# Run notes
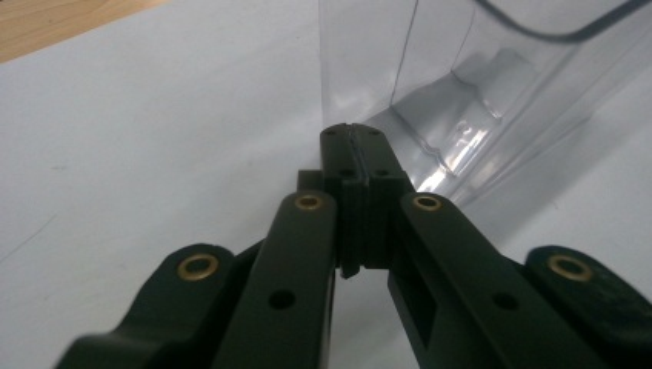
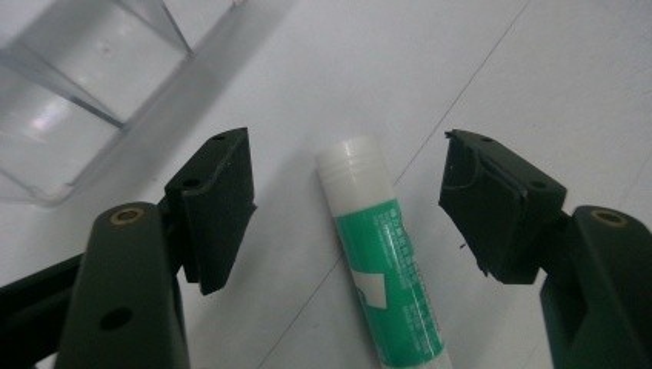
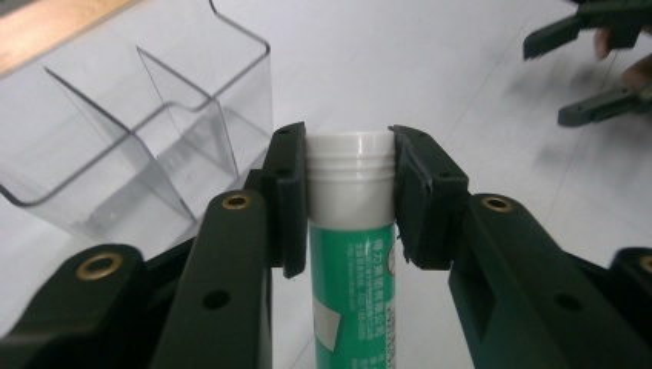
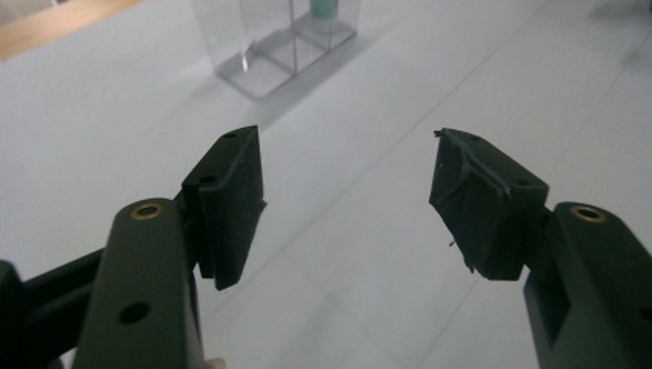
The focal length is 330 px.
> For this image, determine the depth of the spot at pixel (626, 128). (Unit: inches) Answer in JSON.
{"estimate_in": 9.8}
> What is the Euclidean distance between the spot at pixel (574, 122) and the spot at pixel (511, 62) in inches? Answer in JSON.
{"estimate_in": 3.0}
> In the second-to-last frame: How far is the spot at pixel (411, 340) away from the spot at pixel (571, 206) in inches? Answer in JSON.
{"estimate_in": 6.6}
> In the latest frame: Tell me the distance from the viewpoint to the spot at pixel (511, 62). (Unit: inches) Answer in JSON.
{"estimate_in": 11.4}
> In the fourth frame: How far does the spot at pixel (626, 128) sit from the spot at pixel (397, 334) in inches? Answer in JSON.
{"estimate_in": 9.4}
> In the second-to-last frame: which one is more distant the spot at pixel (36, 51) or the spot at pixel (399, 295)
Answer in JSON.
{"estimate": "spot at pixel (36, 51)"}
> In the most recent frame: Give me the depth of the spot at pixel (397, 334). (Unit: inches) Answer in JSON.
{"estimate_in": 6.7}
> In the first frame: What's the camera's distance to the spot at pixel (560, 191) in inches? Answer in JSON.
{"estimate_in": 5.7}
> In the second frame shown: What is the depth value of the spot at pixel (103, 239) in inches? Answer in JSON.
{"estimate_in": 2.6}
